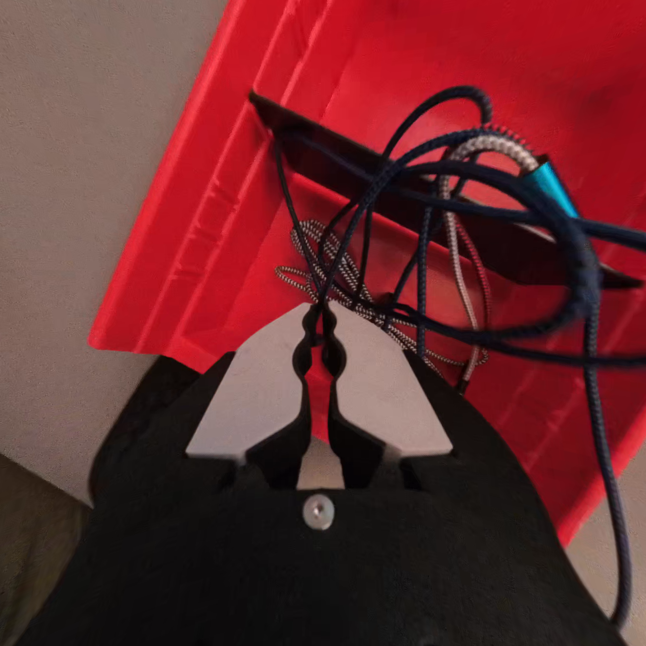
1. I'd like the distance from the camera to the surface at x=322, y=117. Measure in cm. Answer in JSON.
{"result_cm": 19.6}
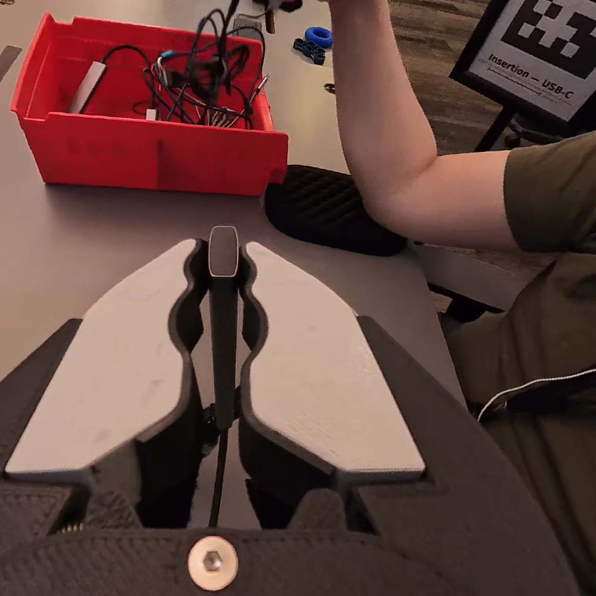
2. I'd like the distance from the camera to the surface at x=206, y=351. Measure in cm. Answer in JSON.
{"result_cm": 38.7}
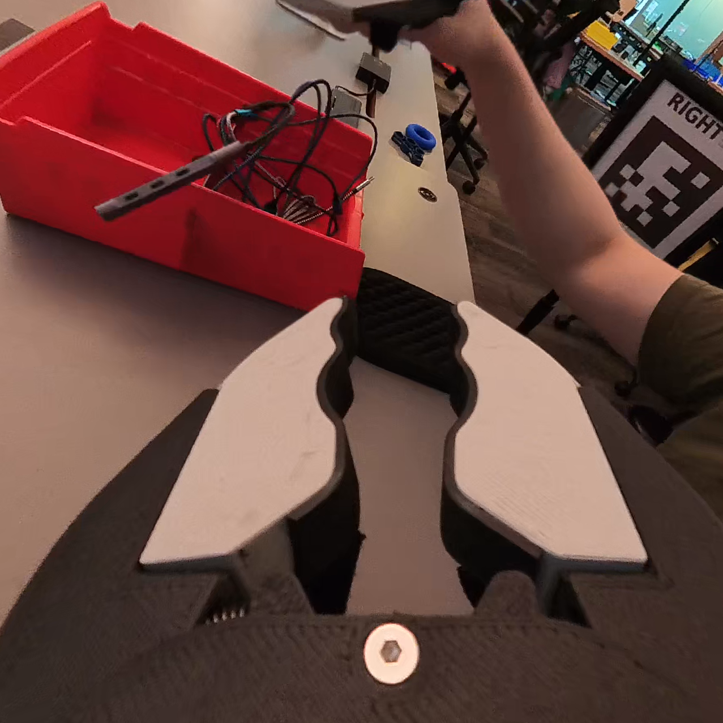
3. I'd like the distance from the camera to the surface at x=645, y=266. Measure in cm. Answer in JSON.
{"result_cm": 42.4}
